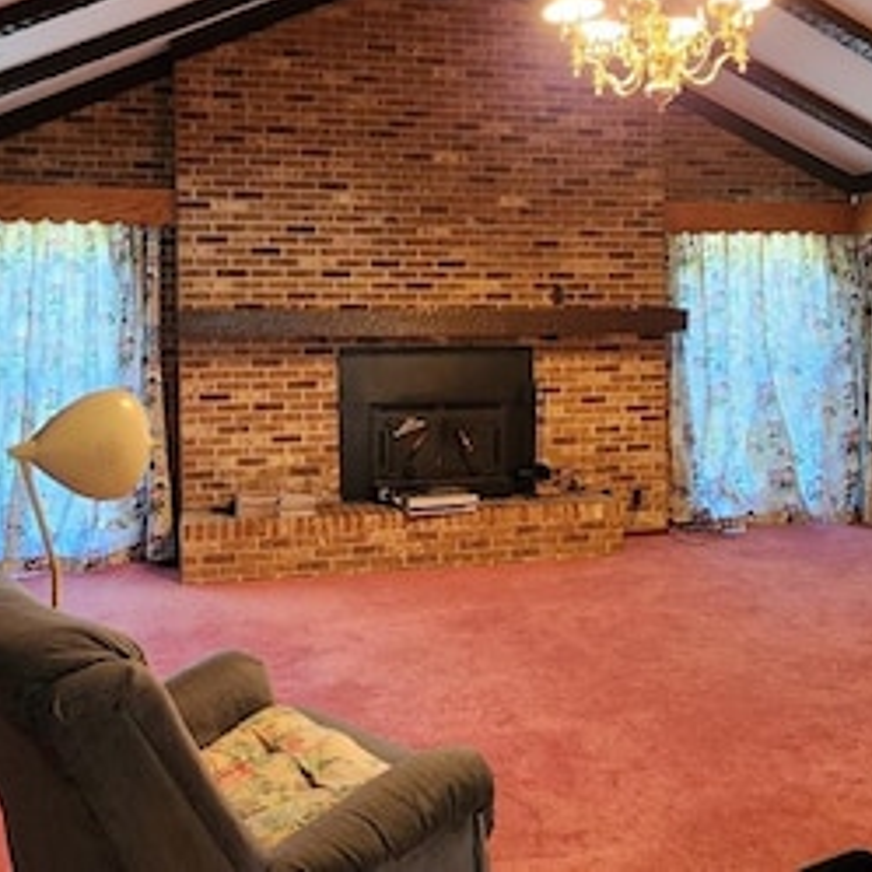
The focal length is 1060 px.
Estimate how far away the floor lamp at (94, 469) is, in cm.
194.7
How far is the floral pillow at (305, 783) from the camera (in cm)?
211.5
